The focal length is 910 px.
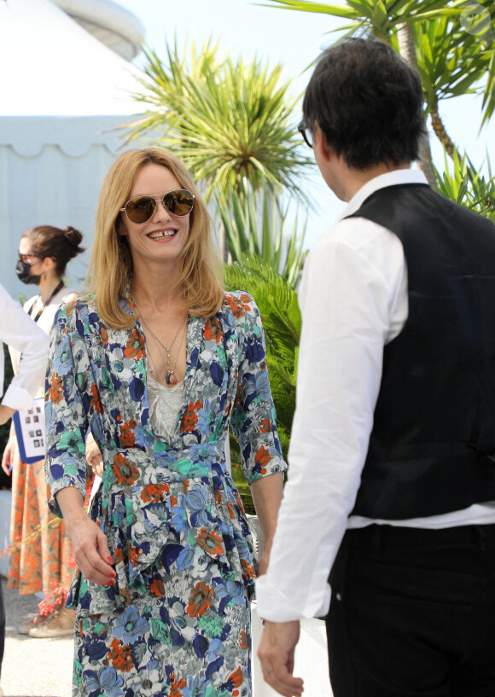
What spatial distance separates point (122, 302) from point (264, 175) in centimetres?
934

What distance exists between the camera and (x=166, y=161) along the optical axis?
7.33 ft

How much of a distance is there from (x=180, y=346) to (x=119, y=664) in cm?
72

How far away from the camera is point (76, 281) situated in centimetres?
1034

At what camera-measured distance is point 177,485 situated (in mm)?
2006

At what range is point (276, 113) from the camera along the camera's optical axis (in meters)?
11.6

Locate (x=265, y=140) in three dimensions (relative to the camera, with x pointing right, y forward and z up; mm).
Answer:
(231, 11430, 2622)

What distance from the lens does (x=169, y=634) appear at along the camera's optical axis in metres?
1.98

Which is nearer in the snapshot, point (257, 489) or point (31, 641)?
point (257, 489)

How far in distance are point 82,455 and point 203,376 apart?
12.9 inches

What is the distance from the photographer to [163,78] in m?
11.9

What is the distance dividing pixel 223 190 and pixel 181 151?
2.38 feet

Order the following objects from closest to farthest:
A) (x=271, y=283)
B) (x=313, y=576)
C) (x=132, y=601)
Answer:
(x=313, y=576) < (x=132, y=601) < (x=271, y=283)

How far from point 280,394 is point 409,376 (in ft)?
8.12

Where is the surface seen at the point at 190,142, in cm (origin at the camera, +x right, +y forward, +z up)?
(-75, 1196, 272)

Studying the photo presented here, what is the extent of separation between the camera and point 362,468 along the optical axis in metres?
1.38

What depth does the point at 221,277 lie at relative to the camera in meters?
2.34

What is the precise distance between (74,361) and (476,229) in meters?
1.01

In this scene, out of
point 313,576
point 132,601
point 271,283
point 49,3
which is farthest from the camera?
point 49,3

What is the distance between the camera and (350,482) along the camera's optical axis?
1.34m

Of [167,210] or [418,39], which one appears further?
[418,39]

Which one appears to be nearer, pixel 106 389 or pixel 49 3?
pixel 106 389

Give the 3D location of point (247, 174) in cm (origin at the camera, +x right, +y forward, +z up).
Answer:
(-1, 1158, 222)
